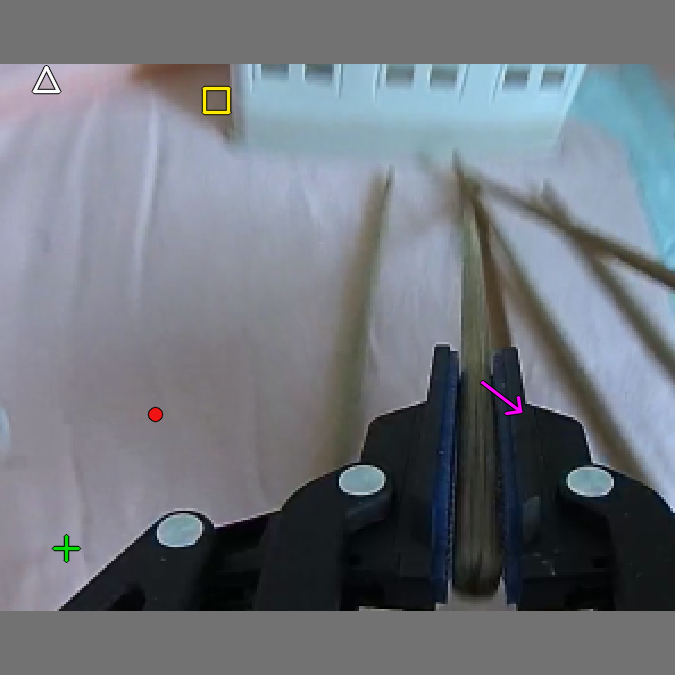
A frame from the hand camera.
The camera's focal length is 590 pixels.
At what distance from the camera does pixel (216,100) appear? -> 322 millimetres
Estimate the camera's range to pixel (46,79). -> 303 millimetres
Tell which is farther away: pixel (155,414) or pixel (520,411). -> pixel (155,414)
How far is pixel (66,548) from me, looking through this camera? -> 190 millimetres
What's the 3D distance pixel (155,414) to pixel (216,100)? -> 194 millimetres
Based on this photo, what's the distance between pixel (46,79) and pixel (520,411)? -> 335 millimetres
